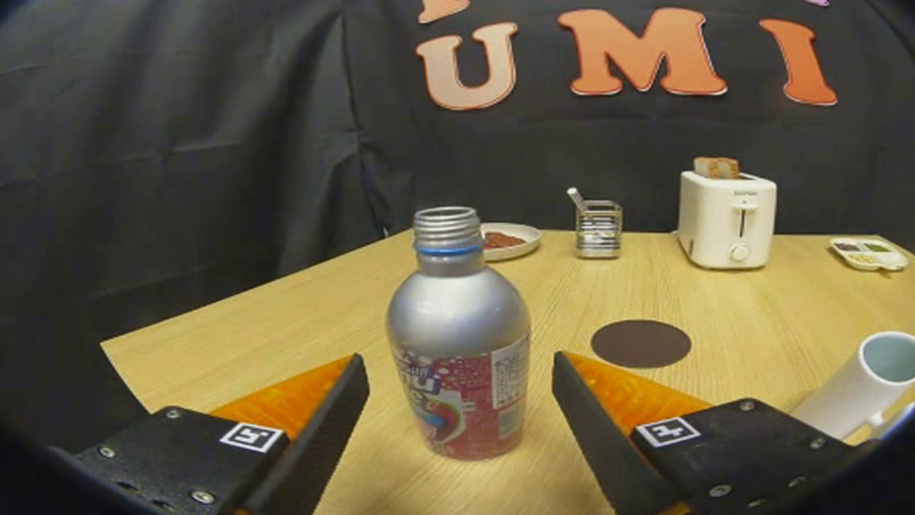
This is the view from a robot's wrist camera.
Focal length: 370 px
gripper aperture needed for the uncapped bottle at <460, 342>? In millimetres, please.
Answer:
The uncapped bottle at <460, 342>: about 68 millimetres.
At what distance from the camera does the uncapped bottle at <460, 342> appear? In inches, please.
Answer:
6.2 inches.
